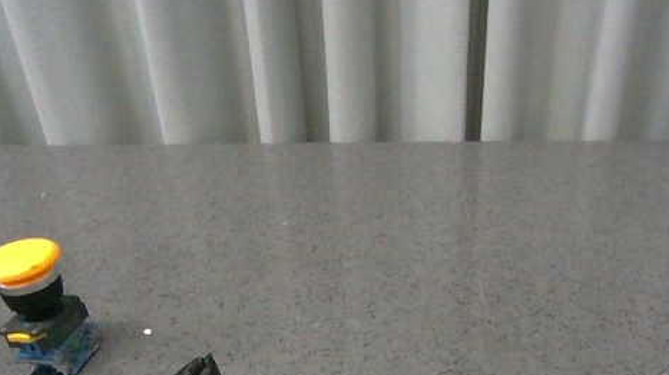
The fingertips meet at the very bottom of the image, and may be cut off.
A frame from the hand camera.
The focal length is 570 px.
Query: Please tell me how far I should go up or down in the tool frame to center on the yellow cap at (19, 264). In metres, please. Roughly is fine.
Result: 0.09 down
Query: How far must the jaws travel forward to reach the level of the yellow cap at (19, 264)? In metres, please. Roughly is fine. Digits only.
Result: 0.17
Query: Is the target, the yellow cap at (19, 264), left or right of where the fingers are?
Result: left
